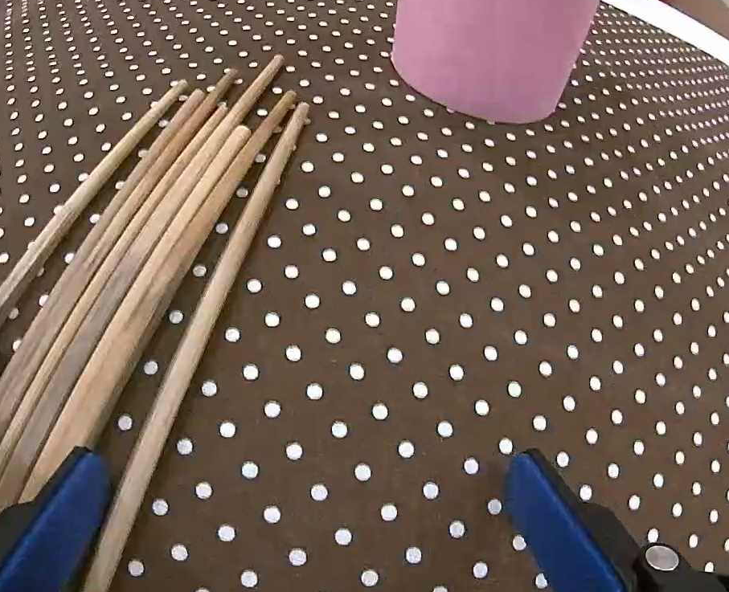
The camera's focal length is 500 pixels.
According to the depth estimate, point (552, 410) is 12.5 centimetres from the camera.
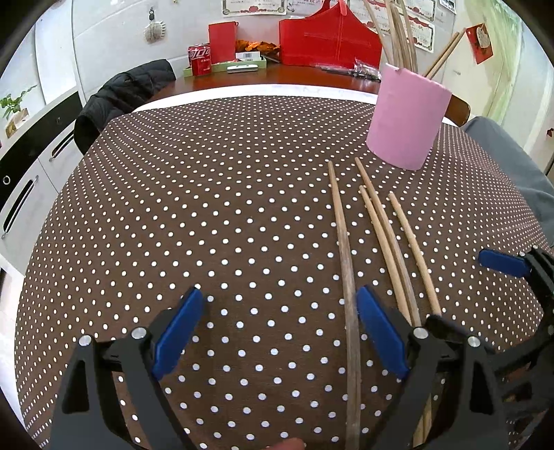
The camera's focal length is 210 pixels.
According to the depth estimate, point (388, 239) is 14.2 centimetres from the camera.
